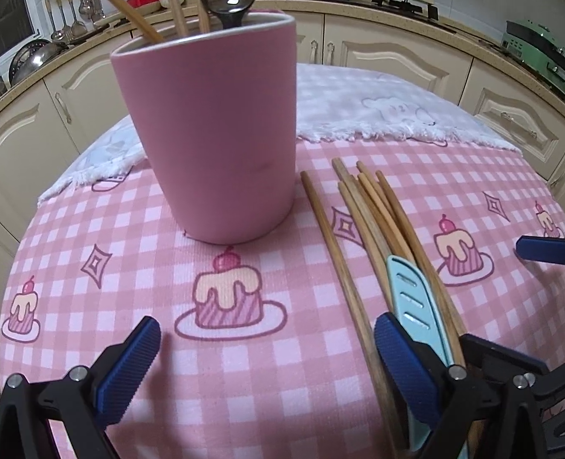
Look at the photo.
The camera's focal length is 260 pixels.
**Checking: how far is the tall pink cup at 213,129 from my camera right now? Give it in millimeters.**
89 millimeters

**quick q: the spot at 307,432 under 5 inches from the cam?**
Yes

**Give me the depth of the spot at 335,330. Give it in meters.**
0.117 meters

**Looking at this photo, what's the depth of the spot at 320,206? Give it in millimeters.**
161 millimeters

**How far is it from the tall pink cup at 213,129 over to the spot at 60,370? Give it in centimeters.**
15.4 centimeters

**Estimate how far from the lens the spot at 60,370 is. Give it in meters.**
0.092 meters

